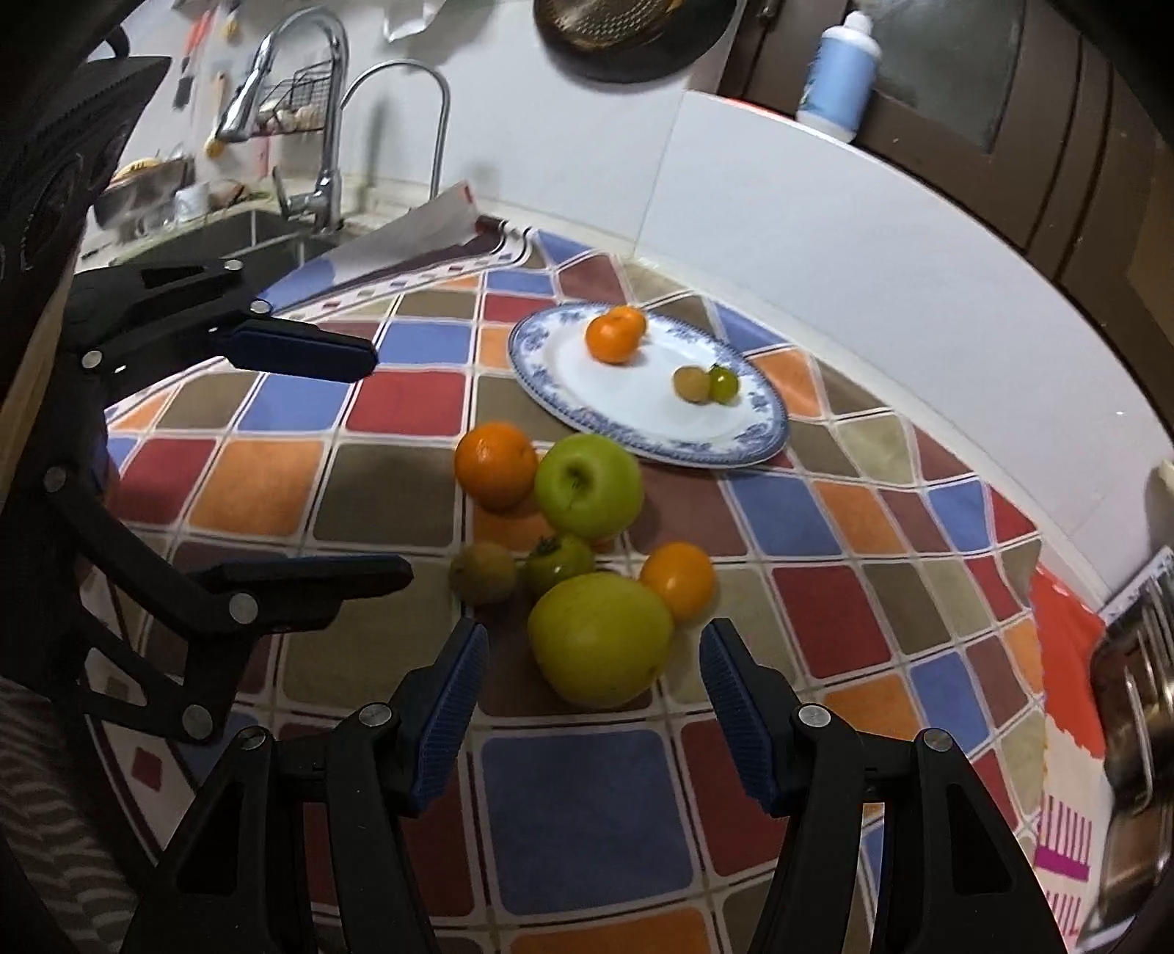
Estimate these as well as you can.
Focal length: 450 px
(1) Which sits further from the lens, the large yellow-green fruit @ [601, 634] or the green tomato @ [560, 558]?
Solution: green tomato
(2) Looking at the large yellow-green fruit @ [601, 634], how wide is it in inches?
Solution: 1.8
(3) Which is at a greater distance from the camera, the faucet @ [323, 203] or the blue-and-white plate?
Solution: faucet
